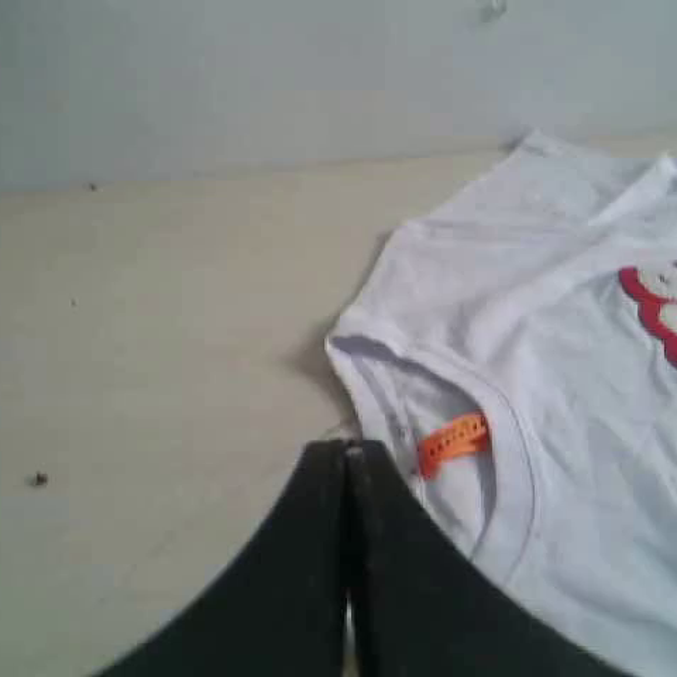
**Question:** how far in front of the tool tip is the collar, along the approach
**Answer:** 21.2 centimeters

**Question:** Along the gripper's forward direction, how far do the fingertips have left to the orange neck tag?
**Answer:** 20.6 centimeters

